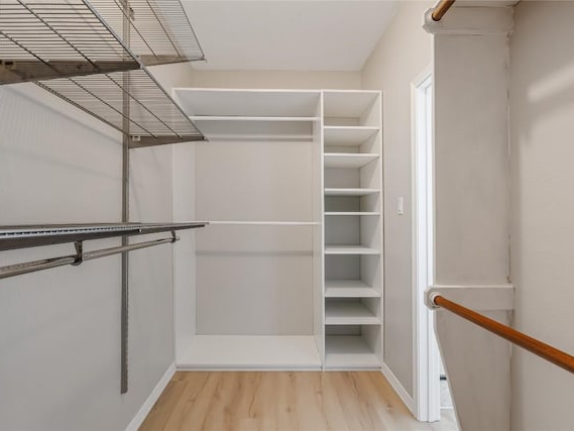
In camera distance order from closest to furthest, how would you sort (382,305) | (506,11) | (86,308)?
1. (506,11)
2. (86,308)
3. (382,305)

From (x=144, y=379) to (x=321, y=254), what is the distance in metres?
1.28

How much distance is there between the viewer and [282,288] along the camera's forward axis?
115 inches

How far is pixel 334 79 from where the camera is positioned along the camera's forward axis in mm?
2918

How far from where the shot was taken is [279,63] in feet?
9.05

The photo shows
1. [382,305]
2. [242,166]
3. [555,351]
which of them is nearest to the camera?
[555,351]

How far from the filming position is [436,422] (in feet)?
6.05

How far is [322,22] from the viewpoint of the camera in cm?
222

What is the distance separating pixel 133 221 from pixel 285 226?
1.50 metres

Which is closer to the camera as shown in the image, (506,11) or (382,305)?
(506,11)

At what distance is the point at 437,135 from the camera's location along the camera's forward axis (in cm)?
109

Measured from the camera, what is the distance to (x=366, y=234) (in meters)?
2.75

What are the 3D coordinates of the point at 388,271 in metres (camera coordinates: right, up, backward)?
(0.69, -0.38, -2.29)

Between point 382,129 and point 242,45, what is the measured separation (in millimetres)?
1207

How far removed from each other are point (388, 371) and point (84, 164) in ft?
7.01

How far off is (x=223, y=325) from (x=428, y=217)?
1912mm

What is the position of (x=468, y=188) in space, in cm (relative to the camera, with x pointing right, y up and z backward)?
(59, 9, -110)

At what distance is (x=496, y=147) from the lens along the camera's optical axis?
111 centimetres

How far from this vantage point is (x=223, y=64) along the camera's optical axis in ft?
9.09

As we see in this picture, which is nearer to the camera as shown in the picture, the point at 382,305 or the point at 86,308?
the point at 86,308

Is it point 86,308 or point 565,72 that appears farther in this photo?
point 86,308

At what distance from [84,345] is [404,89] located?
6.78 ft

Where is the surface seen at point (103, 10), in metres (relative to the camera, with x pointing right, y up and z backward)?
(-0.74, 0.83, -1.34)
